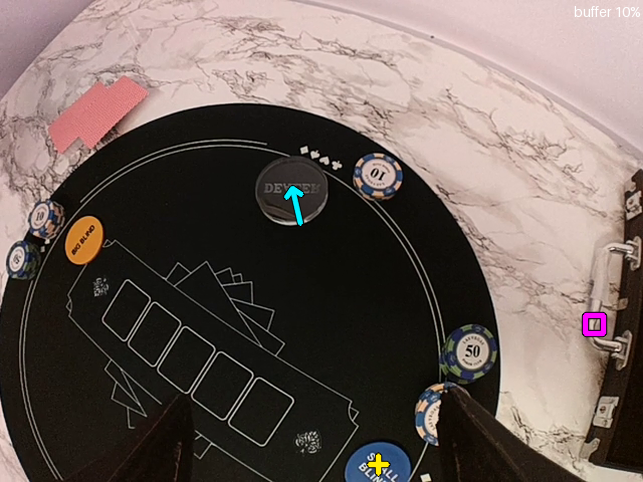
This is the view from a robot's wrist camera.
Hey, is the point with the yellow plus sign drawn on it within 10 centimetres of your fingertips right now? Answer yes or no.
no
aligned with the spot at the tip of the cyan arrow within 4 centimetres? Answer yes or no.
yes
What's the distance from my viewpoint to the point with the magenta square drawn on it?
approx. 23.0 centimetres
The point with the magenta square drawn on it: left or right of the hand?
right
